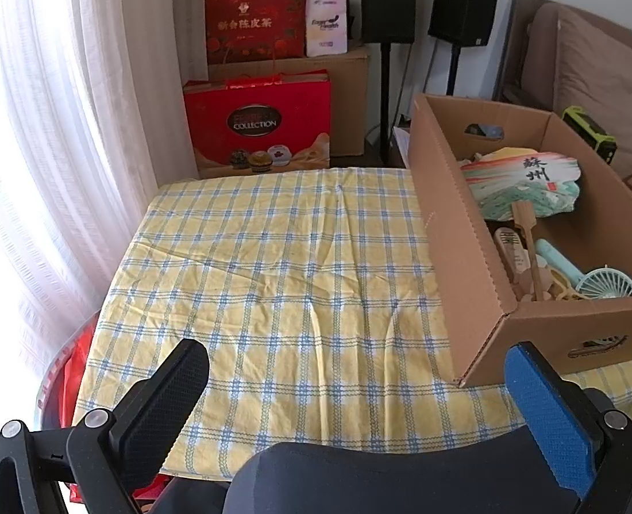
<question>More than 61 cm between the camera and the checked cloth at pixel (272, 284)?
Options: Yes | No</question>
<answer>No</answer>
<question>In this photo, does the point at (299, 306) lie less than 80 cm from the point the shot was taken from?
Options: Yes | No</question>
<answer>Yes</answer>
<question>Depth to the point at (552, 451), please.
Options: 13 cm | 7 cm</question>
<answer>7 cm</answer>
